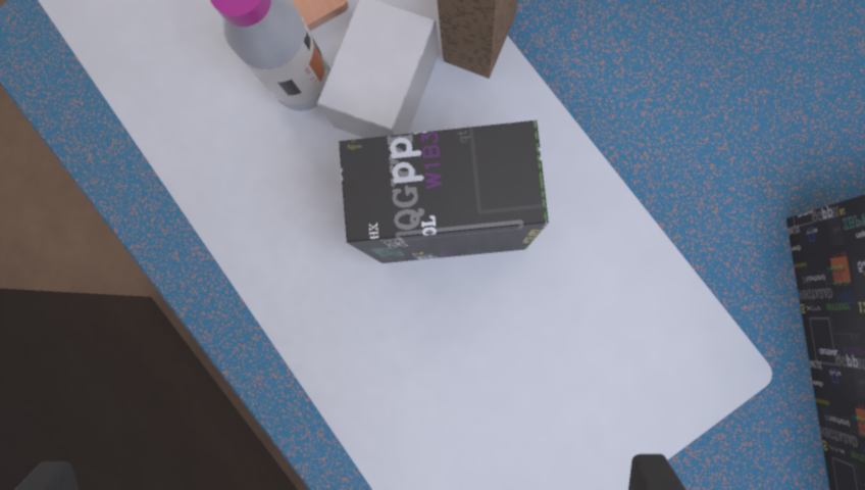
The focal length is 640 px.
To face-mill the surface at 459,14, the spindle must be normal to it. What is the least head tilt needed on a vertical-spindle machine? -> 90 degrees
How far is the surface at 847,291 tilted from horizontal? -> 90 degrees
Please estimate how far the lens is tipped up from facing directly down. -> 7 degrees
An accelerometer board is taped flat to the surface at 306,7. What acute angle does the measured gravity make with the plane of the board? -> 90 degrees
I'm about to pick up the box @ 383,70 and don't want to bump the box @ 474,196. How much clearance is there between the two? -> 27 millimeters
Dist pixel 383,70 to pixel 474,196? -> 138 millimeters
